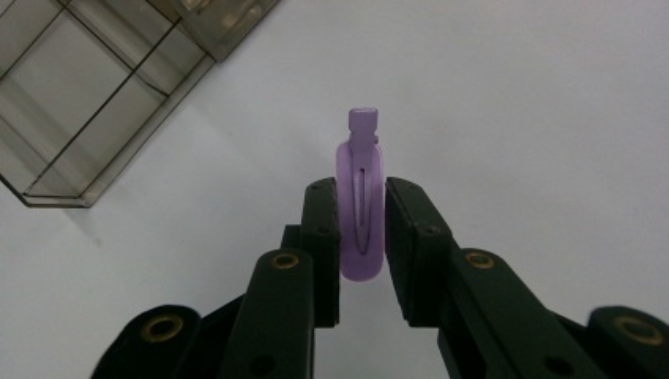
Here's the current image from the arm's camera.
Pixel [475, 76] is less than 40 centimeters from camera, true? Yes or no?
Yes.
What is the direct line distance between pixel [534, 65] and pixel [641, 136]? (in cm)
5.6 centimeters or so.
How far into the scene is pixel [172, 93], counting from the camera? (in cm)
It's about 16.2 centimeters away.
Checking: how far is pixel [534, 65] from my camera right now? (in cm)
That's 15.7 centimeters.
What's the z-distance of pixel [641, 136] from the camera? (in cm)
15.2 centimeters or so.
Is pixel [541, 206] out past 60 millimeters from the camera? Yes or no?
Yes.
